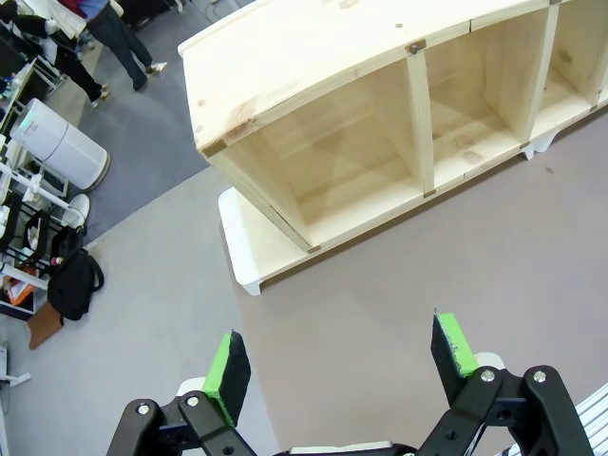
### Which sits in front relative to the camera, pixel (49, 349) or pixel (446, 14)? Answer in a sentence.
For pixel (49, 349) versus pixel (446, 14), closer to the camera is pixel (446, 14).

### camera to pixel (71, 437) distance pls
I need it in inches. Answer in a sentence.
In camera coordinates, pixel (71, 437) has a depth of 60.3 in.

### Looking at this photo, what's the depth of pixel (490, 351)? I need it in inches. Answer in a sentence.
The camera sees pixel (490, 351) at a depth of 16.8 in.

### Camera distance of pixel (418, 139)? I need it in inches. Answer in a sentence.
Relative to the camera, pixel (418, 139) sits at a depth of 14.4 in.

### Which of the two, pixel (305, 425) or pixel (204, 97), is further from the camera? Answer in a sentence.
Of pixel (305, 425) and pixel (204, 97), the more distant from the viewpoint is pixel (305, 425).

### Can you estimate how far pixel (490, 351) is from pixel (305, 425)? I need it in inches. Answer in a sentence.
The direct distance between pixel (305, 425) and pixel (490, 351) works out to 11.8 in.

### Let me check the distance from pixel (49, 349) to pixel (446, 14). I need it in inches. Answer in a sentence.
The Euclidean distance from pixel (49, 349) to pixel (446, 14) measures 106.2 in.

